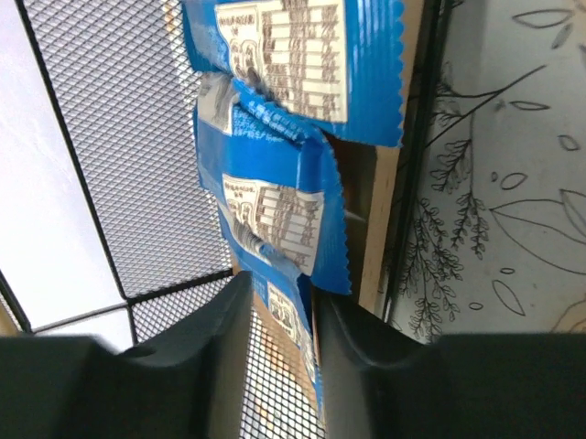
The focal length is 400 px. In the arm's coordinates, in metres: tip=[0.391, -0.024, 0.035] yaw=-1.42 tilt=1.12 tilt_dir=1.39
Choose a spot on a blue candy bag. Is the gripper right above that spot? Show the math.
Blue candy bag: at (317, 48)
Going straight down, the gripper lands at: (285, 273)
Offset right in the image ~ 0.031 m
Offset up in the image ~ 0.084 m
Image right, in the arm's axes = (cos(yaw), sin(yaw)) = (cos(-1.42), sin(-1.42)) = (0.150, -0.989)
Image up, in the arm's axes = (-sin(yaw), cos(yaw)) = (0.989, 0.150)
Move = offset right * image right + offset up * image up = 0.031 * (0.150, -0.989) + 0.084 * (0.989, 0.150) = (0.088, -0.018) m
Target = tip + move = (0.391, -0.024) + (0.088, -0.018) = (0.479, -0.042) m
Distance to move = sqrt(0.088**2 + (-0.018)**2) = 0.090 m
Lined up (within 0.02 m)? 0.090 >= 0.02, so no
